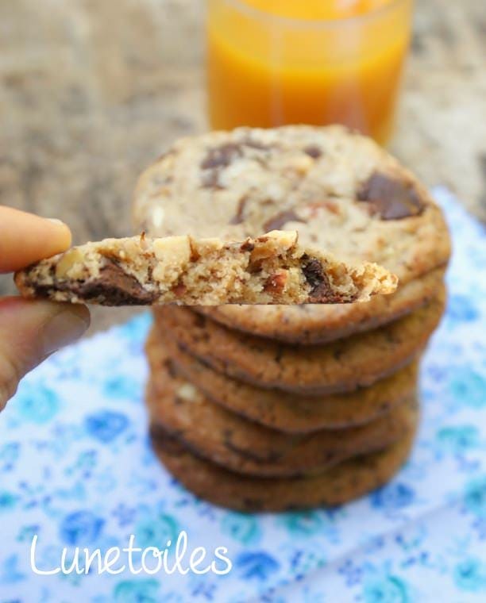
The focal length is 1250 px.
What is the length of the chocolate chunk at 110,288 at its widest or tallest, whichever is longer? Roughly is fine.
3cm
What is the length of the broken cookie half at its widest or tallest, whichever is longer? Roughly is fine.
8cm
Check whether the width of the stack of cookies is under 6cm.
No
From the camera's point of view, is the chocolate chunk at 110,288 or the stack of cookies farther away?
The stack of cookies
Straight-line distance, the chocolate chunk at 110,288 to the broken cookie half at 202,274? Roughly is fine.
2cm
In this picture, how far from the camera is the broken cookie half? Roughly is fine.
28cm
